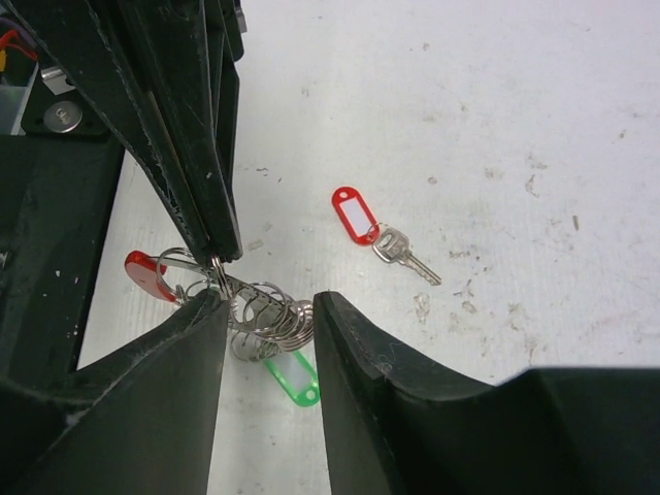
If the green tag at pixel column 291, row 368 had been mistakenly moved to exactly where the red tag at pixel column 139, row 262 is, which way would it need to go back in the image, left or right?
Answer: Right.
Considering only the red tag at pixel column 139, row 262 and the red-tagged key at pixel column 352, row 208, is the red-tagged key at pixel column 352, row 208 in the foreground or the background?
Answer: The background.
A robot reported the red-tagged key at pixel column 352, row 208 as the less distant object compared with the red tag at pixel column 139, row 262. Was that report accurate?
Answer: No.
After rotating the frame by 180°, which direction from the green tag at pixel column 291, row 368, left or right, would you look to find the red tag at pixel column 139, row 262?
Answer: Right.
